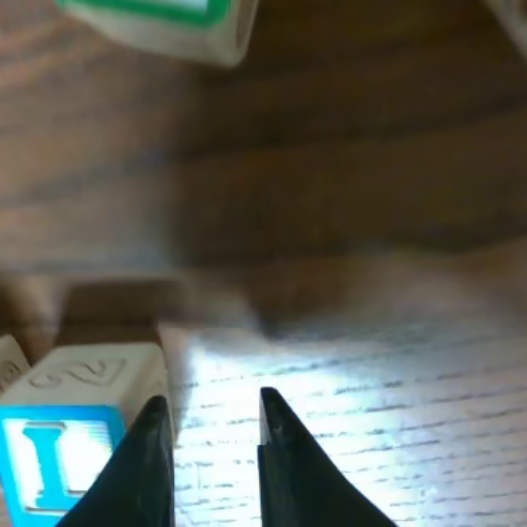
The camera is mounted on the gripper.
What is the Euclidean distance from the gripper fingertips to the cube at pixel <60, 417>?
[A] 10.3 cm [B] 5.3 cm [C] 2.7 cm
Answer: C
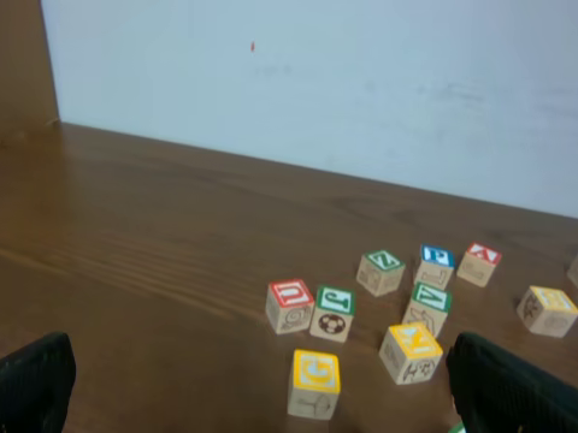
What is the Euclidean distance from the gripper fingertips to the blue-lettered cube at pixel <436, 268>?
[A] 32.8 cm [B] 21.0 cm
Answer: A
